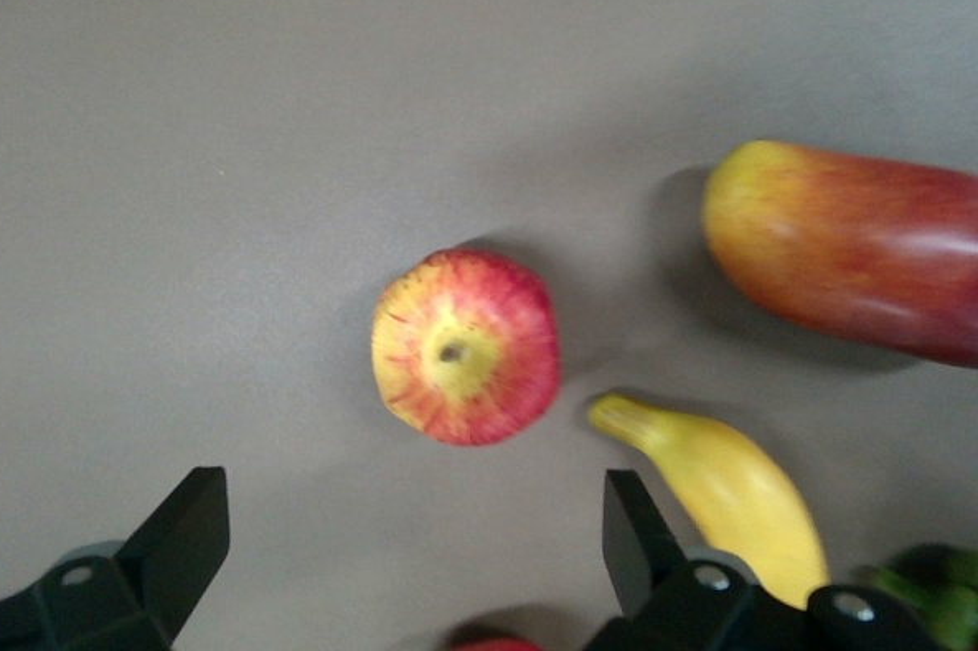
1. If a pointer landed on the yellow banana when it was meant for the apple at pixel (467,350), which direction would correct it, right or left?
left
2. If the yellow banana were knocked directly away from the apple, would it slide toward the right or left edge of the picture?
right
